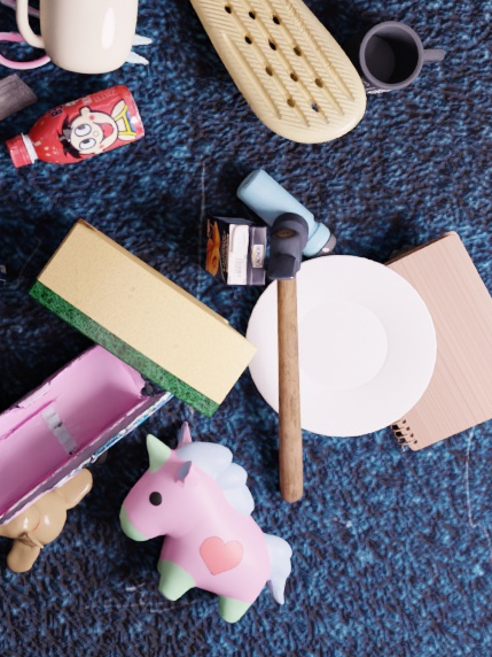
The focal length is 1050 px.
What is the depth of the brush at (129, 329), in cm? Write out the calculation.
Opposite edges: (52, 255), (234, 382)
Actual size across the line of sight: about 21.6 cm
Size in the image = sqrt((234 - 52)^2 + (382 - 255)^2) = 222 px
Depth = focal length * actual size / size in the image = 1050 * 21.6 / 222 = 102.2 cm
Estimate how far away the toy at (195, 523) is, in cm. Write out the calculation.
Opposite edges: (147, 435), (248, 608)
Actual size across the line of sight: about 21.6 cm
Size in the image = sqrt((248 - 147)^2 + (608 - 435)^2) = 200 px
Depth = focal length * actual size / size in the image = 1050 * 21.6 / 200 = 113.4 cm
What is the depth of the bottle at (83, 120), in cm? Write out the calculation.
Opposite edges: (9, 154), (137, 109)
Actual size across the line of sight: about 14.0 cm
Size in the image = sqrt((137 - 9)^2 + (154 - 109)^2) = 136 px
Depth = focal length * actual size / size in the image = 1050 * 14.0 / 136 = 108.1 cm
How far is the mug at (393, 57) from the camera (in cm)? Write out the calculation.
Opposite edges: (351, 51), (445, 52)
Actual size across the line of sight: about 10.1 cm
Size in the image = sqrt((445 - 351)^2 + (52 - 51)^2) = 94 px
Depth = focal length * actual size / size in the image = 1050 * 10.1 / 94 = 112.8 cm
